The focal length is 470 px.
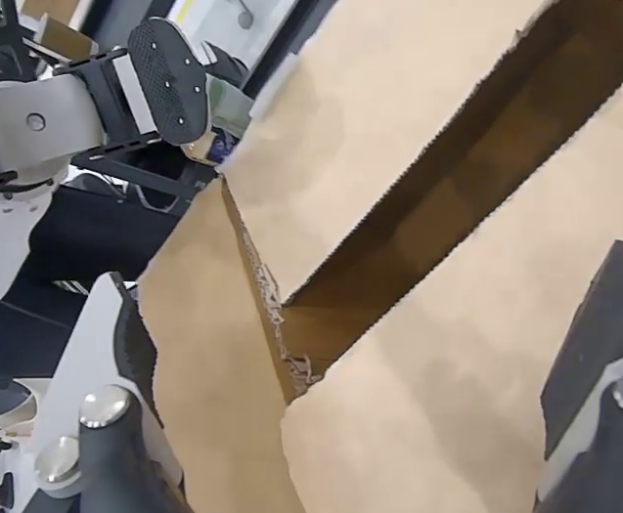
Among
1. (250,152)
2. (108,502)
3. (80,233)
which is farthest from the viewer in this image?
(80,233)

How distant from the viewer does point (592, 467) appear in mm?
63

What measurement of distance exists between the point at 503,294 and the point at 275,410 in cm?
13.0

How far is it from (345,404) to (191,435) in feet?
0.396

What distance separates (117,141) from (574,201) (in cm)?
22.6

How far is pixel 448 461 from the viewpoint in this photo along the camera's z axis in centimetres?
16.3

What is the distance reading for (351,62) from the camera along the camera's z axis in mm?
253

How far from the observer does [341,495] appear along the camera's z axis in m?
0.197

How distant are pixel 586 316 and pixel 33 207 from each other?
0.395 metres

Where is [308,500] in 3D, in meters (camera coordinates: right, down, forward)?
(-0.002, 0.106, 0.209)

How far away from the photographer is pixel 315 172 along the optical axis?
0.263 m

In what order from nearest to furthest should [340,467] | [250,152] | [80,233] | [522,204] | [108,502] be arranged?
[108,502]
[522,204]
[340,467]
[250,152]
[80,233]

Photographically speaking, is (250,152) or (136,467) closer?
(136,467)

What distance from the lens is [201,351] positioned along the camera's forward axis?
0.296 m

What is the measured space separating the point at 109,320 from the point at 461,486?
12.5cm

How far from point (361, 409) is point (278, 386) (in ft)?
0.186

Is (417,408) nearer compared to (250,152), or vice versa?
(417,408)

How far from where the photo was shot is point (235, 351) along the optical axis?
272mm

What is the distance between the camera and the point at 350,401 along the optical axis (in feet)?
0.659

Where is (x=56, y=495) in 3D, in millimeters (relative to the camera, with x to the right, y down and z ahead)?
(-40, 38, 80)

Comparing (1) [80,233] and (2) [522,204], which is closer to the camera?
(2) [522,204]

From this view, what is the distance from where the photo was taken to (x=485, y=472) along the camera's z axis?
15.2 cm

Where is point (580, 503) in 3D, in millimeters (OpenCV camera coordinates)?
(36, 34, 60)
